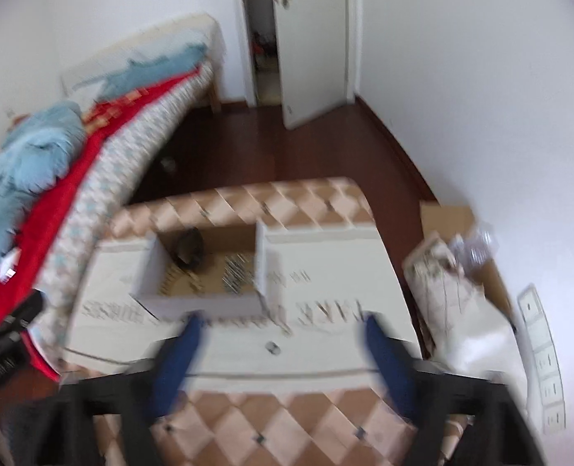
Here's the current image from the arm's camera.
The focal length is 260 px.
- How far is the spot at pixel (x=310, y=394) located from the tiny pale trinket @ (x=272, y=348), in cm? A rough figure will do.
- 8cm or so.
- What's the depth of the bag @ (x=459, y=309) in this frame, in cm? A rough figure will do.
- Roughly 56cm from the viewpoint.
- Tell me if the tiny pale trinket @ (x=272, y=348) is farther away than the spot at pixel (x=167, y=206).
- No
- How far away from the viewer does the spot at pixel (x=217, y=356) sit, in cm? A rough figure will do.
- The spot at pixel (x=217, y=356) sits about 31cm away.
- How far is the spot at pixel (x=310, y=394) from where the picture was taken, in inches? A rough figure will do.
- About 11in from the camera.
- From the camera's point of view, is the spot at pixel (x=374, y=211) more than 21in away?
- Yes
